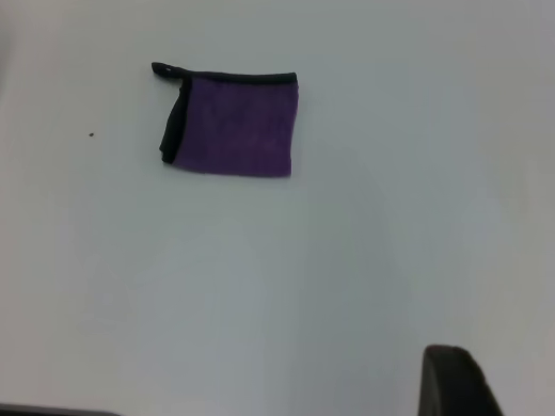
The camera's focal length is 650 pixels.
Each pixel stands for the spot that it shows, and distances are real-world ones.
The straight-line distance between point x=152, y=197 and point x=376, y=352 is 22.2 centimeters.
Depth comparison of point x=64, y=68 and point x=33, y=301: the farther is point x=64, y=68.
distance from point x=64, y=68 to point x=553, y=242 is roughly 46.2 centimeters
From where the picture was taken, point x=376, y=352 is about 48.1 centimeters away.
